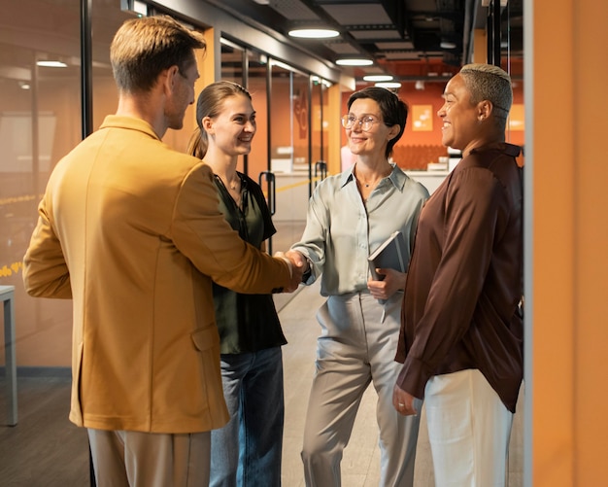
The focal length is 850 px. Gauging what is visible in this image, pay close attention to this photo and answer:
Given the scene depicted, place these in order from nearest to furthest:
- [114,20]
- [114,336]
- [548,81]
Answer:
[548,81] → [114,336] → [114,20]

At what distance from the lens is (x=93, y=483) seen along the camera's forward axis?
3.92 meters

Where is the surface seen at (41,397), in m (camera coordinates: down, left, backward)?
(0.64, 1.10, -3.54)

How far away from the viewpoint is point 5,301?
3.24m

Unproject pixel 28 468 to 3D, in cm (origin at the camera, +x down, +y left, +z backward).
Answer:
(93, 114, -350)

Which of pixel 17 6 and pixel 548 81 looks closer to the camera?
pixel 548 81

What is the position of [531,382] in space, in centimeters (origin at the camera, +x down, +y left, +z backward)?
(25, -42, -154)

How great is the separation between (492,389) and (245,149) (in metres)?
1.26

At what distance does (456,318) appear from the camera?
2.17m

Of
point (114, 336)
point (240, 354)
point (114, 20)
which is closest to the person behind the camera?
point (114, 336)

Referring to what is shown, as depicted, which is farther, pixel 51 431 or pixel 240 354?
pixel 51 431

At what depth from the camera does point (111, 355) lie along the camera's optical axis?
6.59ft

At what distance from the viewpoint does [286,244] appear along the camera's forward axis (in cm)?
1009

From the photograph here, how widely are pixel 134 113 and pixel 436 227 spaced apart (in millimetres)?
853

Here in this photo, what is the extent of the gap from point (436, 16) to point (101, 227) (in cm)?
984

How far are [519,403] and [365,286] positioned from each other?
682 millimetres

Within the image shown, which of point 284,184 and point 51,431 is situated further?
point 284,184

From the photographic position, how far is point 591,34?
1469 millimetres

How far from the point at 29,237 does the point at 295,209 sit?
7.61m

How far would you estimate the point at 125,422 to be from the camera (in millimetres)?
2016

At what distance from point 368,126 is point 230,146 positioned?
1.66 feet

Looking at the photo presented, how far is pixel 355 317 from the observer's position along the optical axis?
9.64 feet

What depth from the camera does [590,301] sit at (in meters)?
1.50
